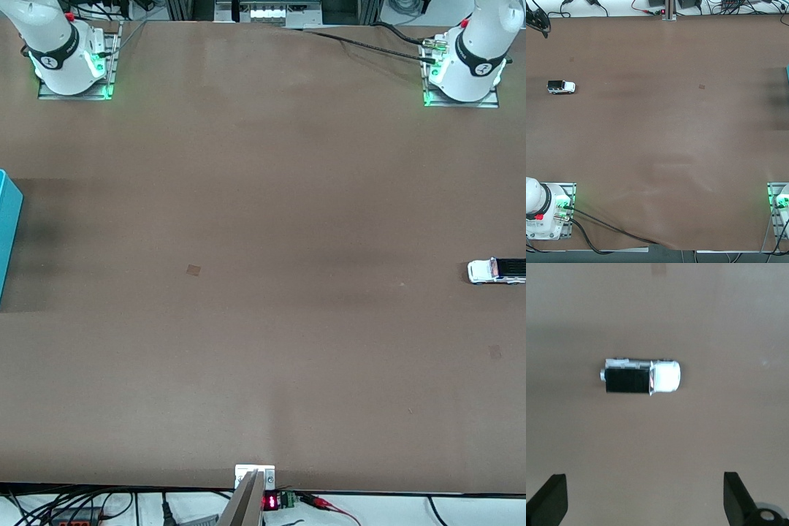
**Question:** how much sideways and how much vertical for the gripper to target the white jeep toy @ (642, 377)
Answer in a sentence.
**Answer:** Shift it 1.0 inches to the left and 1.5 inches up.

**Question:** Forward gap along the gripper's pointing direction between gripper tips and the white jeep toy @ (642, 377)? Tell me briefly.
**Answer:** Still 10.4 inches.

